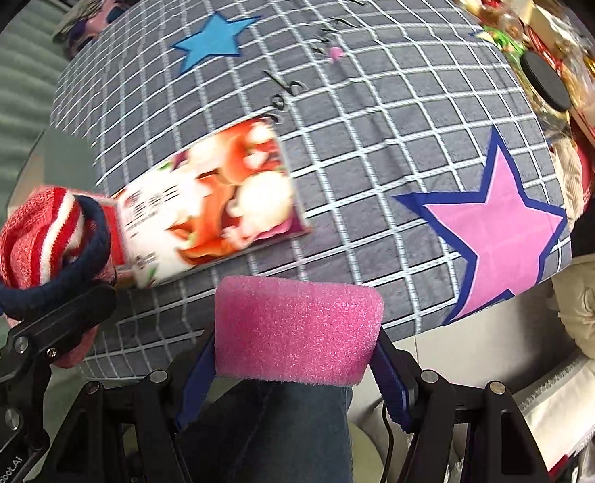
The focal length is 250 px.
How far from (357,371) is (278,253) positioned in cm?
14.1

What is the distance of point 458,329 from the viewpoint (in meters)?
0.714

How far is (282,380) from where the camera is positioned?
0.095 metres

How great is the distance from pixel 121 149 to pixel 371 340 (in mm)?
354

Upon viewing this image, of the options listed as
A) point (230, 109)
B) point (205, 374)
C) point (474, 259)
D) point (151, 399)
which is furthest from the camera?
point (230, 109)

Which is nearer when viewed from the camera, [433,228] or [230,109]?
[433,228]

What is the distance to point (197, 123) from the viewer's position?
0.238 m

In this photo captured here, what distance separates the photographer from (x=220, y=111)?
234 mm

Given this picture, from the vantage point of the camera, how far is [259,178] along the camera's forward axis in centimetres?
16.2

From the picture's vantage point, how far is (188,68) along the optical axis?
24.2 centimetres

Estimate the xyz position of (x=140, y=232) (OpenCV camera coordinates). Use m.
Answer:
(-0.130, -0.010, 0.177)

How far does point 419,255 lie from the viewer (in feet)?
0.660

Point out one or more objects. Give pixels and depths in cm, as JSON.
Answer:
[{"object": "sponge", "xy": [298, 329], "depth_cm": 9.4}]

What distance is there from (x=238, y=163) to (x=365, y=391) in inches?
34.83

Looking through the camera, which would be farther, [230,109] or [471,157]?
[230,109]

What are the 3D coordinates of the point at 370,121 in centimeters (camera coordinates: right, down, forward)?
(7.0, -11.6, 21.2)

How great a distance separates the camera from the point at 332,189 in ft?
0.717

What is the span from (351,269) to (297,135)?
134 millimetres
